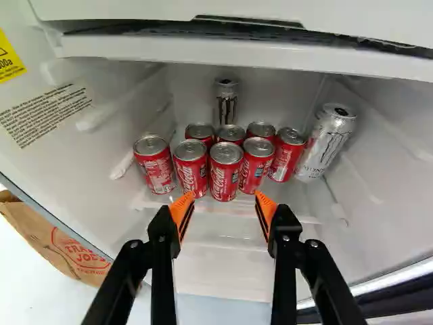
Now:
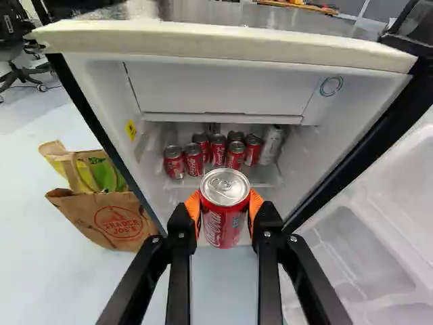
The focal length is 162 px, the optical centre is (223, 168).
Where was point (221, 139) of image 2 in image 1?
[236, 132]
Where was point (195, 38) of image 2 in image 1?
out of view
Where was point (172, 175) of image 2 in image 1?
[150, 185]
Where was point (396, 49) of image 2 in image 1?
out of view
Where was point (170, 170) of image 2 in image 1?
[144, 177]
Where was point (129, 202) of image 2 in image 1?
hidden
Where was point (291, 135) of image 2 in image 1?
[369, 128]
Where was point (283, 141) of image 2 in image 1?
[349, 141]
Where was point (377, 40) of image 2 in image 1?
out of view
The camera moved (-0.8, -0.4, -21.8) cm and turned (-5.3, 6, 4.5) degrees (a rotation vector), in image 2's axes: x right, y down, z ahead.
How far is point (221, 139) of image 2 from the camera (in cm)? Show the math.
Match in image 1: (236, 132)
Lens distortion: small
With the camera's turn undone = (236, 132) rotated by (5.3, -6, -4.5) degrees = (216, 116)
Parallax in y = 116 − 139 = -23 px
Pixels from centre = 116 − 168 = -52 px
Depth = (focal length × move down − pixels from centre × move ahead) / parallax = (162 × (-0.4) − (-52) × (-21.8)) / (-23) = (-64.8 − 1133.6) / (-23) = -1198.4 / (-23) = 52.1 cm
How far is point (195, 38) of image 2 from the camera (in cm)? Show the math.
Match in image 1: out of view, so can't triangulate
Estimated depth ≈ 16.1 cm
